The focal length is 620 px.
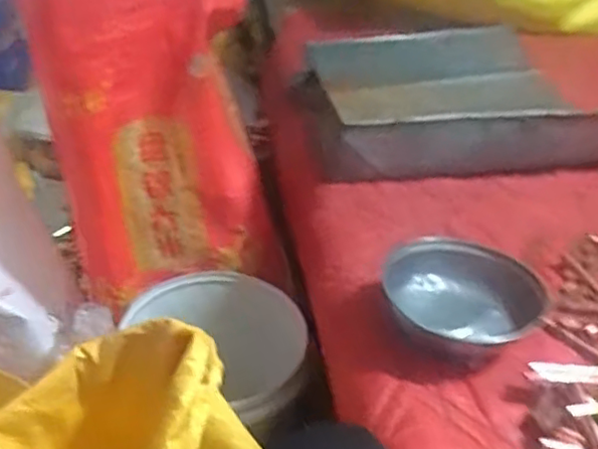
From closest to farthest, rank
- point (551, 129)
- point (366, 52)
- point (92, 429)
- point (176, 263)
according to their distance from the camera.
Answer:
1. point (92, 429)
2. point (551, 129)
3. point (176, 263)
4. point (366, 52)

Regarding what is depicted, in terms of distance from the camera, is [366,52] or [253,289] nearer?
[253,289]

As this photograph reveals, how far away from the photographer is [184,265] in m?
0.947

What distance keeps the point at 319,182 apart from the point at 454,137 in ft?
0.566

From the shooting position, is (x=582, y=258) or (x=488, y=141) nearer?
(x=582, y=258)

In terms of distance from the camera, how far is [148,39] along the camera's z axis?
75.5cm

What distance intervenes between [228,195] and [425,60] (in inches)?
16.67

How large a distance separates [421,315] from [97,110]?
1.554 ft

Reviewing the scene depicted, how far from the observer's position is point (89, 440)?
2.201ft

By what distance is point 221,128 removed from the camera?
0.846 m

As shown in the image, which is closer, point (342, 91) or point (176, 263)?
point (176, 263)

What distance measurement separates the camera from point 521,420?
1.733 feet

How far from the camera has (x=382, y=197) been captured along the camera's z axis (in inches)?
32.27

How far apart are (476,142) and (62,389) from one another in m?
0.577

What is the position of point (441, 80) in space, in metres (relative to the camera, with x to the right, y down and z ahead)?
(0.223, -0.230, 1.108)

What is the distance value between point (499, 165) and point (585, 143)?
0.325 ft

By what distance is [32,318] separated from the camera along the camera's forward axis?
92.4 cm

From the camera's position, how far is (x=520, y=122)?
821 millimetres

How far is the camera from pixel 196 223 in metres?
0.900

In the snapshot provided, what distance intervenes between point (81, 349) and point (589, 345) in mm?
492

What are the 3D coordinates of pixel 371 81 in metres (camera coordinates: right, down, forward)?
(0.112, -0.234, 1.108)

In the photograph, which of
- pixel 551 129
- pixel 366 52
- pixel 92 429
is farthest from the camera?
pixel 366 52

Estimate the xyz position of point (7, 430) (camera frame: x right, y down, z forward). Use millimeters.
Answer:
(-315, 222, 611)
